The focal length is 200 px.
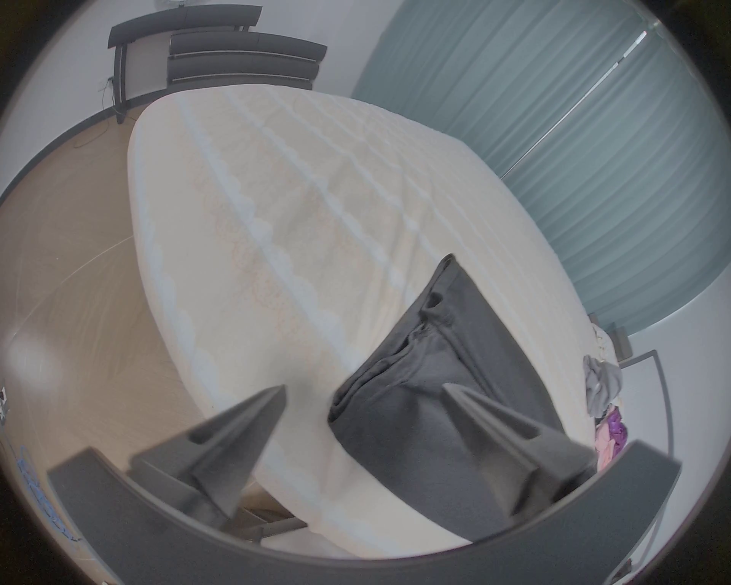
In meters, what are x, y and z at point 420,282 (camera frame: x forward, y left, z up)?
(0.180, -0.051, 0.010)

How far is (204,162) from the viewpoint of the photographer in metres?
0.128

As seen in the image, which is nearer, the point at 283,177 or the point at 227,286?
the point at 227,286

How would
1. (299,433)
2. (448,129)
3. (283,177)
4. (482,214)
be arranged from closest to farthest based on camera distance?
(299,433)
(283,177)
(482,214)
(448,129)

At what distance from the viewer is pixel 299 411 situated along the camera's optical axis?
9.5 centimetres

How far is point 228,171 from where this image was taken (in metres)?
0.135

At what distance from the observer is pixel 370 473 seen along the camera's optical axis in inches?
3.64

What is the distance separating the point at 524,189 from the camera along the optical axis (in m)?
1.054

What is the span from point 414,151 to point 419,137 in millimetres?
172

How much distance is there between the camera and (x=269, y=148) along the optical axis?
0.168 meters

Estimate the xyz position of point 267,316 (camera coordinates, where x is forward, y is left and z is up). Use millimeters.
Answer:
(108, 57, -14)

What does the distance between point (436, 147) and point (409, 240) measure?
19.83 inches

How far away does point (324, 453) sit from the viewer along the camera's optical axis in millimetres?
90

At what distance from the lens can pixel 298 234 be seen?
5.51 inches

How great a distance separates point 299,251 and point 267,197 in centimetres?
5.8

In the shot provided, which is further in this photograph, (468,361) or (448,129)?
(448,129)

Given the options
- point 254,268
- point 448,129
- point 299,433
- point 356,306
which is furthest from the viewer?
point 448,129

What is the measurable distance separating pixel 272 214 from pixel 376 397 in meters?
0.148

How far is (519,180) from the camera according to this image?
105.0 cm

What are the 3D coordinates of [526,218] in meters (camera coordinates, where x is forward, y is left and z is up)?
(0.732, -0.759, 0.351)

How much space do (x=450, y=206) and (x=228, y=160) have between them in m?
0.310

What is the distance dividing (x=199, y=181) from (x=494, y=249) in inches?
16.40

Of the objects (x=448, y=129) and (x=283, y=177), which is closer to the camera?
(x=283, y=177)
